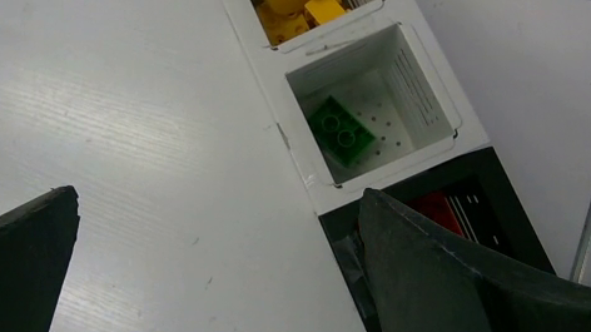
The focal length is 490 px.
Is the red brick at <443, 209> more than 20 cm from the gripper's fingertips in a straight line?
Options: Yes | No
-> Yes
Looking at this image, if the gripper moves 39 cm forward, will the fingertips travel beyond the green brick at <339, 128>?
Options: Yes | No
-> Yes
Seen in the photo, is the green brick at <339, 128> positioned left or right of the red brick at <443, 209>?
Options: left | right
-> left
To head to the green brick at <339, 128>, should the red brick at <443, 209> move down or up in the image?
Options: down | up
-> up
